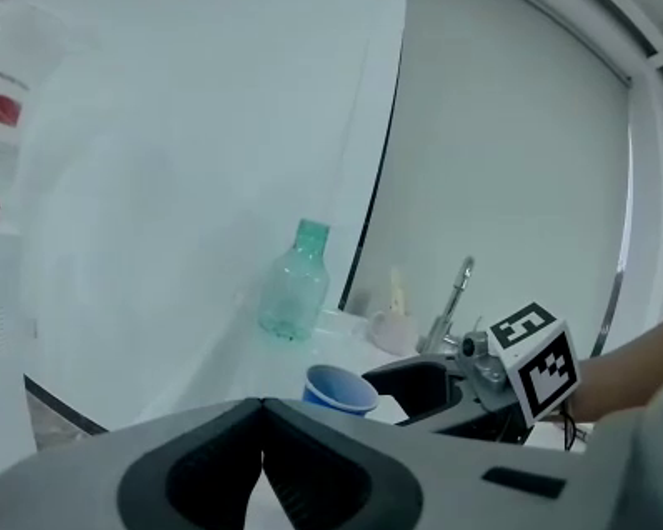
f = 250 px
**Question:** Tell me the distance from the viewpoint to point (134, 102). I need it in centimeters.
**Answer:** 54.5 cm

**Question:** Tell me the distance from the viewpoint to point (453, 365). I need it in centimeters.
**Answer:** 25.4 cm

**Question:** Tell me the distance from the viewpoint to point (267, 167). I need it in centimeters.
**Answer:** 60.9 cm

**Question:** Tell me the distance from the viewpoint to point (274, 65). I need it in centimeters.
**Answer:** 59.1 cm

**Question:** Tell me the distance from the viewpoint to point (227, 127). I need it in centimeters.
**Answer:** 58.9 cm

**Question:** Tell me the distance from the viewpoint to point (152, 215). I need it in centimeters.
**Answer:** 58.0 cm

